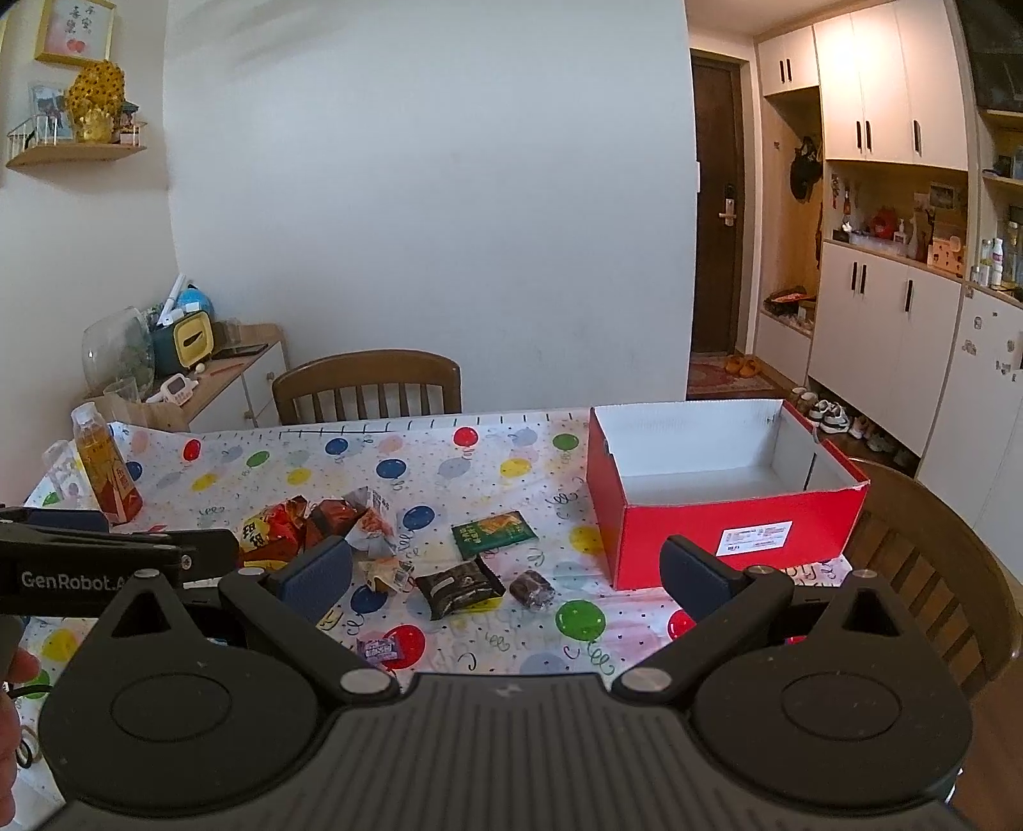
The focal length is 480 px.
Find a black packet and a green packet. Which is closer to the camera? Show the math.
Black packet: pixel (459, 585), depth ~ 43.3 cm
Green packet: pixel (493, 531), depth ~ 52.2 cm
Compare the depths: 43.3 < 52.2
Closer: black packet
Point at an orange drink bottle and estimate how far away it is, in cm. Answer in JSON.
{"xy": [106, 470], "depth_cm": 51.4}
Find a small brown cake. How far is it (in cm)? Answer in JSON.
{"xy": [532, 589], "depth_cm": 42.6}
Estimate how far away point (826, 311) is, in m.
2.086
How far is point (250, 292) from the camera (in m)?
1.277
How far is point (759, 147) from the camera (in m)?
2.318
